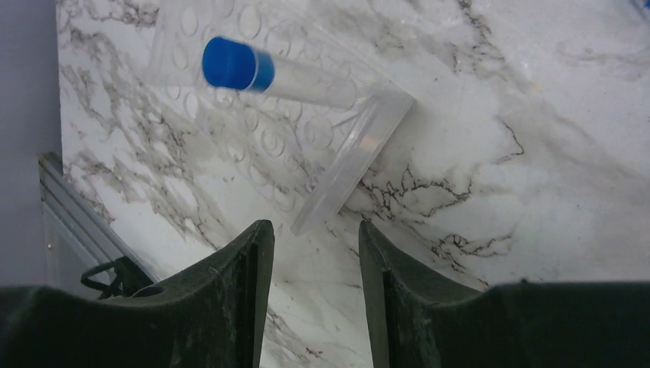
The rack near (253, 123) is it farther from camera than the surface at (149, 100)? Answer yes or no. no
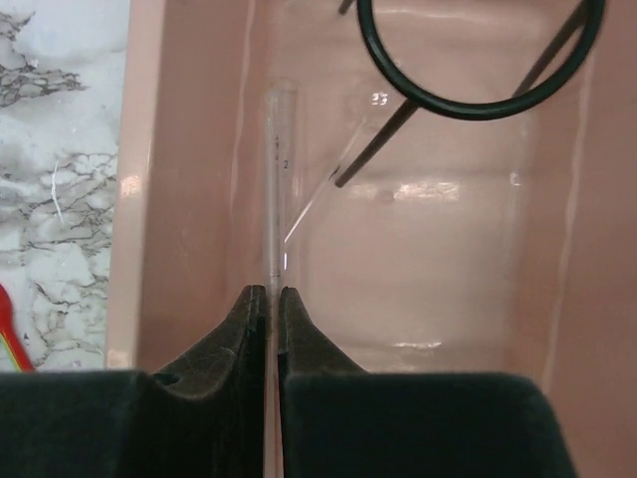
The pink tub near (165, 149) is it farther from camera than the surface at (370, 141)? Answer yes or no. no
